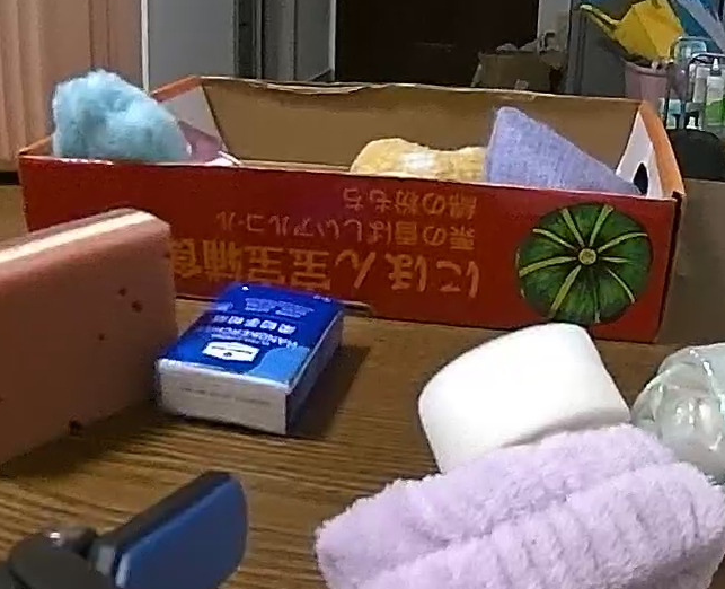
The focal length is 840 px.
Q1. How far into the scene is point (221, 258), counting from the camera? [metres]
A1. About 0.397 metres

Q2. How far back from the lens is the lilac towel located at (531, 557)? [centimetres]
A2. About 18.4 centimetres

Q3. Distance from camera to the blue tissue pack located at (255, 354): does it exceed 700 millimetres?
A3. No

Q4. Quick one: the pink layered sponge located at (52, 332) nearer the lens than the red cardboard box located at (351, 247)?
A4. Yes

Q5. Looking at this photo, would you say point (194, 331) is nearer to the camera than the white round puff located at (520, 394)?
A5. No

